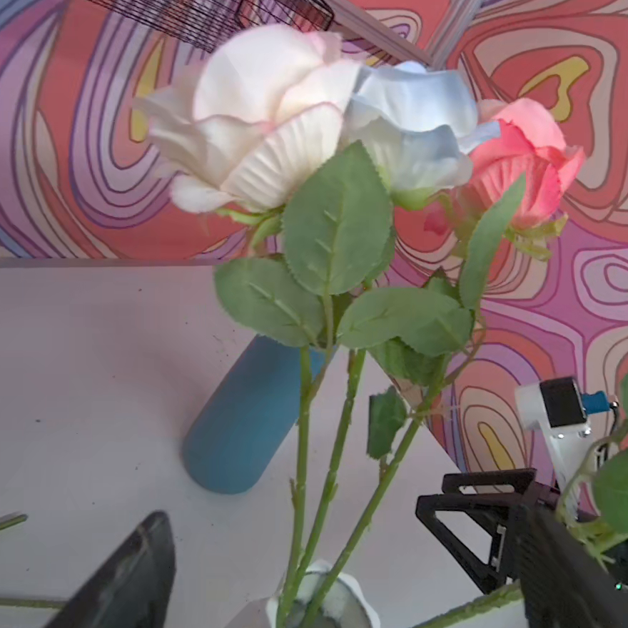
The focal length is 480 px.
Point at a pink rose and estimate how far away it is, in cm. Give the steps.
Pixel: (526, 153)
Edges: (497, 200), (545, 108)
Span in the image = √((545 − 497)² + (200 − 108)²) = 104 px
True span ≈ 4.8 cm
Depth = focal length × true span ÷ span in the image = 480 × 4.8 ÷ 104 = 22.2 cm
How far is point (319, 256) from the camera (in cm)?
18.0
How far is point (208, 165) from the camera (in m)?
0.156
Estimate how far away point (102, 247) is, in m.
0.726
